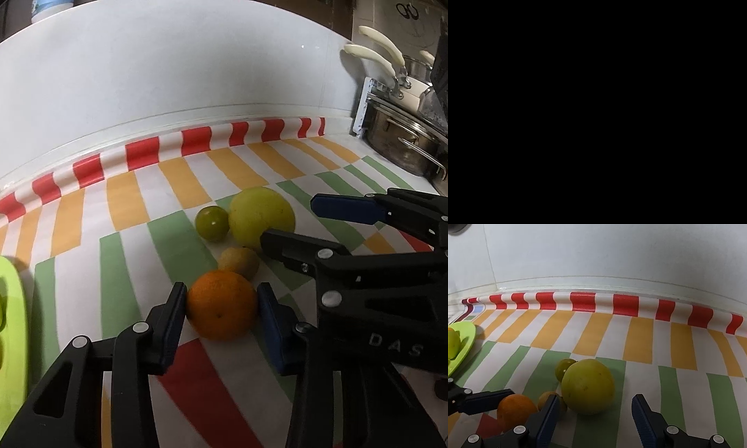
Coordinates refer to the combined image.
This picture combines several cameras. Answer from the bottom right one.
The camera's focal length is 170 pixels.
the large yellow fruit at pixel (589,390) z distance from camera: 12 cm.
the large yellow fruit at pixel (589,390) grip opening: 4 cm.
